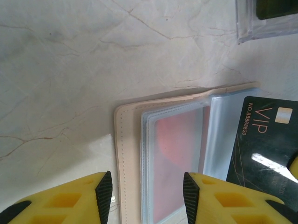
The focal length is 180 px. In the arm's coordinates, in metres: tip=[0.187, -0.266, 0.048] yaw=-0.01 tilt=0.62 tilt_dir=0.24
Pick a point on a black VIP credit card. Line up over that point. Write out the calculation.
Black VIP credit card: pixel (265, 140)
Going straight down, the gripper lands at: (119, 155)
Error right in the picture ~ 0.099 m
Error up in the picture ~ -0.001 m
Picture right, in the arm's axes = (cos(yaw), sin(yaw)) = (cos(-0.01), sin(-0.01)) = (1.000, -0.010)
Picture up, in the arm's axes = (-sin(yaw), cos(yaw)) = (0.010, 1.000)
Move = error right * picture right + error up * picture up = 0.099 * (1.000, -0.010) + (-0.001) * (0.010, 1.000) = (0.099, -0.002) m
New position = tip + move = (0.187, -0.266) + (0.099, -0.002) = (0.286, -0.268) m
Length of the move = sqrt(0.099**2 + (-0.002)**2) = 0.099 m
Lined up before moving (within 0.02 m)? 0.099 >= 0.02, so no
